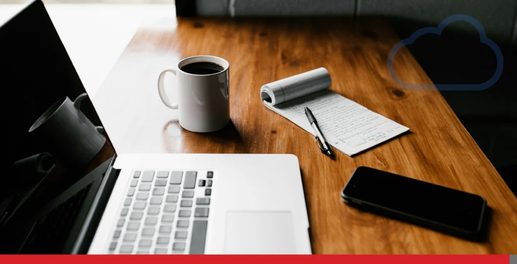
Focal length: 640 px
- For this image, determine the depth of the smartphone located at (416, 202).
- Approximately 24.3 in.
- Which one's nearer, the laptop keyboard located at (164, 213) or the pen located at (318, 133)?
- The laptop keyboard.
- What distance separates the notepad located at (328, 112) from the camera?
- Approximately 30.9 in.
